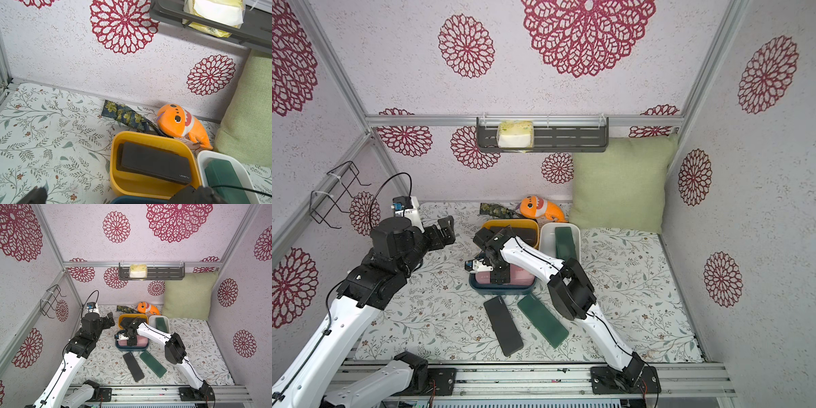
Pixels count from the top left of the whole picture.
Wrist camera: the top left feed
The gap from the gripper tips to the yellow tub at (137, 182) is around 38.0 cm.
